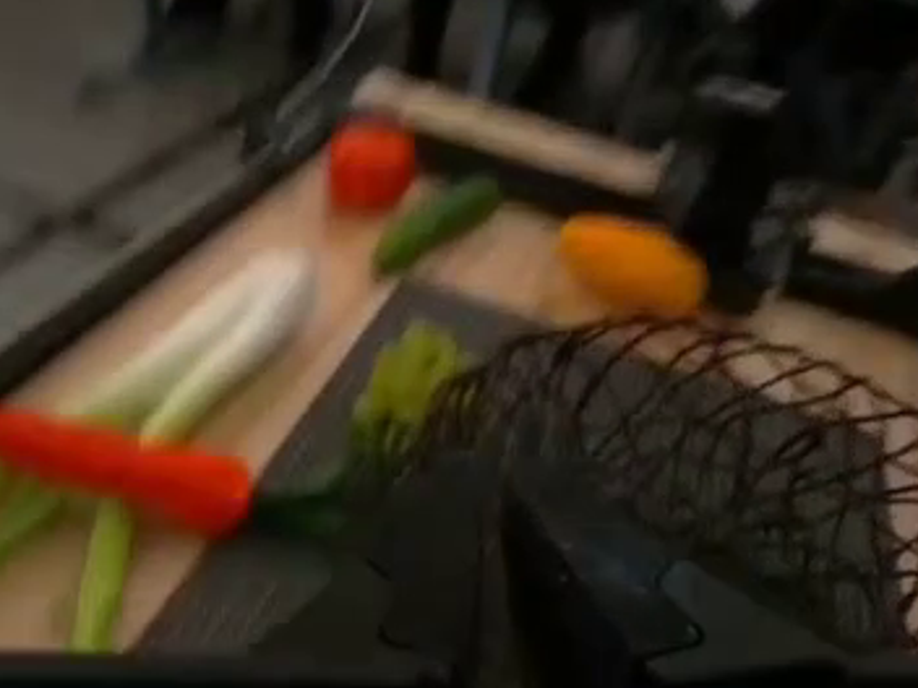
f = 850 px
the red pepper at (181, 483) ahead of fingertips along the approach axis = 265 millimetres.
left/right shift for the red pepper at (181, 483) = Left 127 millimetres.
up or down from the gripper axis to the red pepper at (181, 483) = Down.
